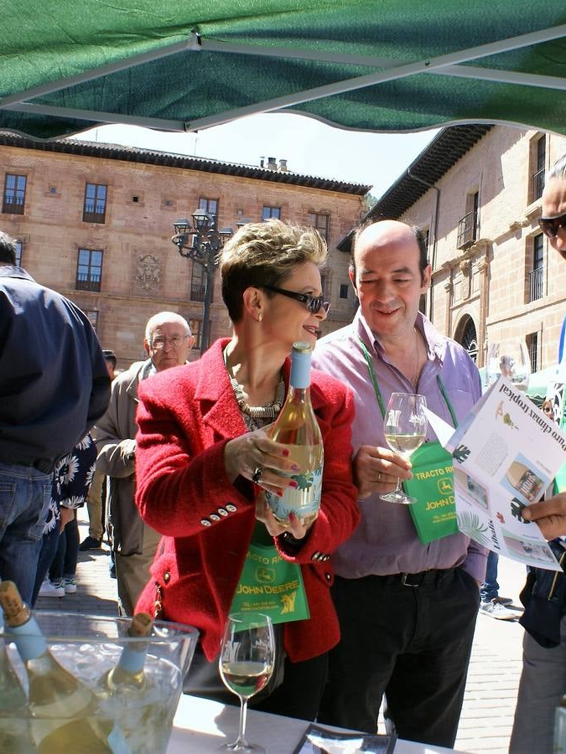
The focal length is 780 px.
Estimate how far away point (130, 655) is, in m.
0.994
